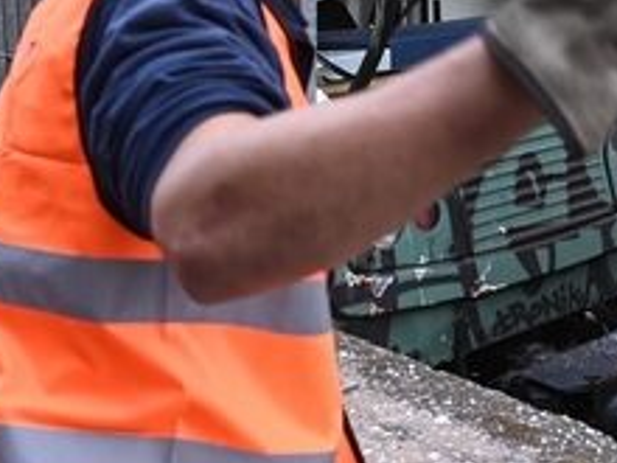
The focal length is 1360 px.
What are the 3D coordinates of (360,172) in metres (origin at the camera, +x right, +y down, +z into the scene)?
(0.04, -0.04, 0.96)

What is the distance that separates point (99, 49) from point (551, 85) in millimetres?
481

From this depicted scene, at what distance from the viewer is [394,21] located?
4.60m

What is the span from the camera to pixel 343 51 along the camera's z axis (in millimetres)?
5564

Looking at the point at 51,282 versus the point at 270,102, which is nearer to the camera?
the point at 270,102

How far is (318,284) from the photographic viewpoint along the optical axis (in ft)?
4.54

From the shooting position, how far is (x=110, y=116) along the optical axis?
1145 millimetres

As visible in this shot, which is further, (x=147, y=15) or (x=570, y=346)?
(x=570, y=346)

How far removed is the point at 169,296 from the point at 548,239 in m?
4.68

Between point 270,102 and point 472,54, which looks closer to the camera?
point 472,54

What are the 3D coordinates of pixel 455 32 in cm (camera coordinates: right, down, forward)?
(68, -92, 620)

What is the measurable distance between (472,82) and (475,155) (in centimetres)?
6

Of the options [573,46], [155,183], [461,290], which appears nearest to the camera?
[573,46]

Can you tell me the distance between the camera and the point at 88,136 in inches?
47.4

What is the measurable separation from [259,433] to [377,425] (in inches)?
57.0

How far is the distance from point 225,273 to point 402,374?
205cm

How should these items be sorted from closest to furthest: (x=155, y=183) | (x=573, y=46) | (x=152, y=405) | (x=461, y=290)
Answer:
(x=573, y=46) → (x=155, y=183) → (x=152, y=405) → (x=461, y=290)

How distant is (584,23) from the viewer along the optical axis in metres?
0.90

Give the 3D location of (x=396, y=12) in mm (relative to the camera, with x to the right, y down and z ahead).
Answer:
(312, -770, 4755)

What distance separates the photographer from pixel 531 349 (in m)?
5.97

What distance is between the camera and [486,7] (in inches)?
282

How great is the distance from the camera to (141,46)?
116 centimetres

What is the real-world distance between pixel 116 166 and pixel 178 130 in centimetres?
11
